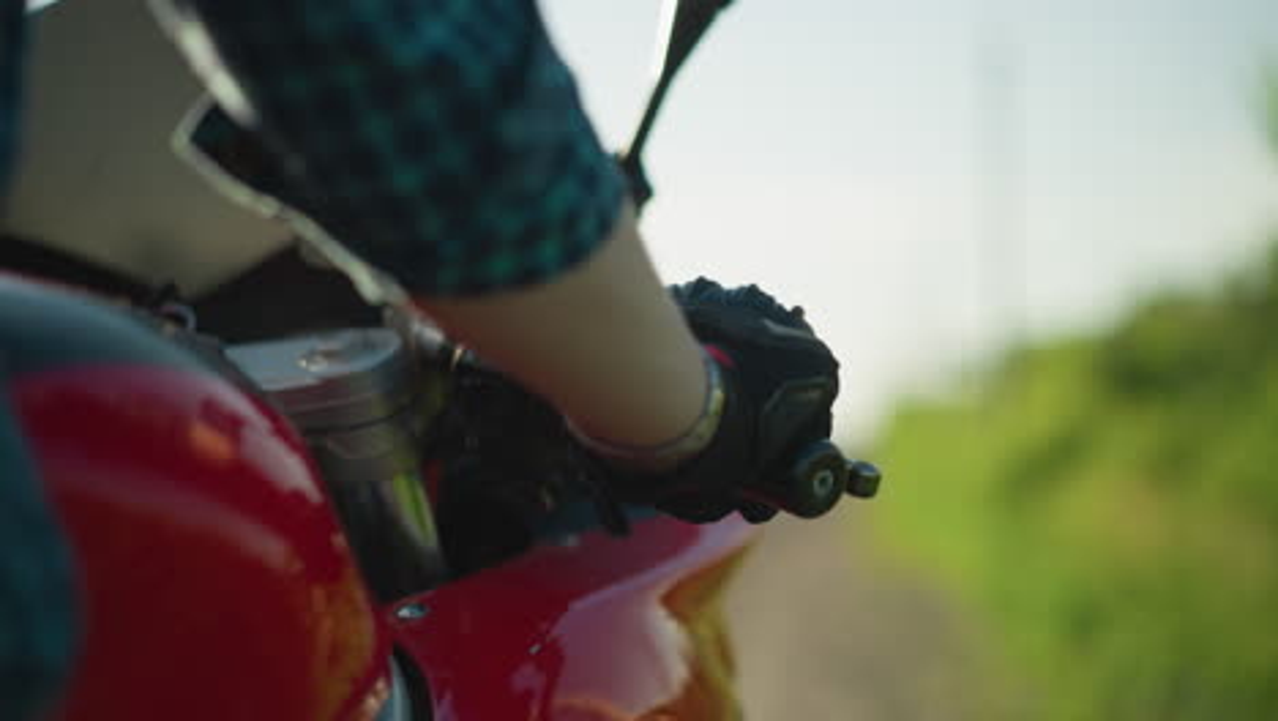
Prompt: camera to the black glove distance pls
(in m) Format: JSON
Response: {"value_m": 0.664}

